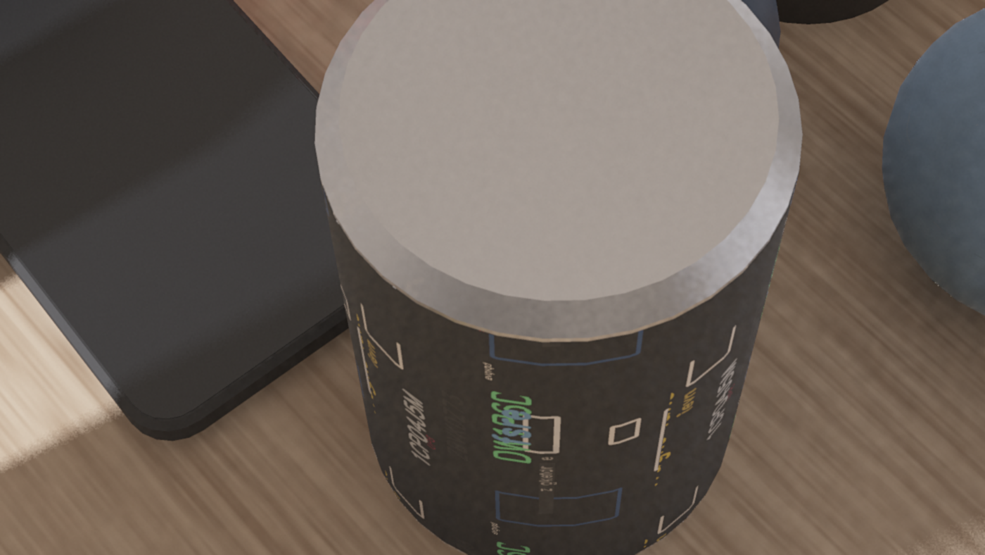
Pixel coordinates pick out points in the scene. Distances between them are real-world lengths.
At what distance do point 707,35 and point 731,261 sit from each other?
38 millimetres

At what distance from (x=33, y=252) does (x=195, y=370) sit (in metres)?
0.046

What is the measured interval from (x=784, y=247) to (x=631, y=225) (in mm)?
131

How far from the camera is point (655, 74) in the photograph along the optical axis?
0.265 meters

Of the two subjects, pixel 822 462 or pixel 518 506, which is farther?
pixel 822 462

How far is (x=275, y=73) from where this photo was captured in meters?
0.390

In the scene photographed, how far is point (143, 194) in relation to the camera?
37.6cm

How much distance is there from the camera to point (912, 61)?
39.9 cm

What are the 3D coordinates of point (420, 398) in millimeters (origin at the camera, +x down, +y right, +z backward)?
(20, -12, -284)

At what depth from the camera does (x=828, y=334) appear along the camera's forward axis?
14.43 inches

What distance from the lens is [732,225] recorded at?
0.253 m

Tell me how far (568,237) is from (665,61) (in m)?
0.034

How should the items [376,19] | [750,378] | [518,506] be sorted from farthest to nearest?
1. [750,378]
2. [518,506]
3. [376,19]

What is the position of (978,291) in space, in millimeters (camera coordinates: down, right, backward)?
(3, 93, -336)

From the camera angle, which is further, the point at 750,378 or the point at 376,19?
the point at 750,378

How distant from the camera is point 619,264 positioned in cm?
25.0

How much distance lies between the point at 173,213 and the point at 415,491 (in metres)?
0.089

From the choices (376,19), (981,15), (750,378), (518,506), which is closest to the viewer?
(376,19)

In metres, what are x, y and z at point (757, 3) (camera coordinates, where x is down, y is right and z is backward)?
(-0.055, 0.053, -0.351)

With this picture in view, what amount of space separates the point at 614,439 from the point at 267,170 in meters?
0.127

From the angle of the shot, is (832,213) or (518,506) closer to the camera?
(518,506)

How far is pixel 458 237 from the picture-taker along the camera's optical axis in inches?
9.93

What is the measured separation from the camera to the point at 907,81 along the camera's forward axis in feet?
1.136
